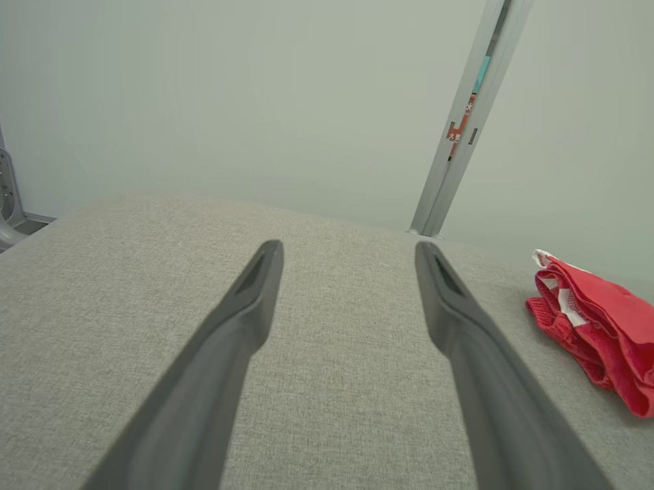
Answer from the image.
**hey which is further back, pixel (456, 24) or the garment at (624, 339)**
Pixel (456, 24).

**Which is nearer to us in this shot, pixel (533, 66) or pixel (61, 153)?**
Pixel (533, 66).

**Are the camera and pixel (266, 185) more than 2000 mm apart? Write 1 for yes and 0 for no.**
0

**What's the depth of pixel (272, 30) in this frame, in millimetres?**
~614 mm.

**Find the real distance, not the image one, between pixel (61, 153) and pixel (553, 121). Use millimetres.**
~1091 mm.

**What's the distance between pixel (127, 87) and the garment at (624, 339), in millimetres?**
~878 mm.

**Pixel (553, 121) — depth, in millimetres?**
~662 mm.

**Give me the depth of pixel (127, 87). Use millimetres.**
~681 mm.

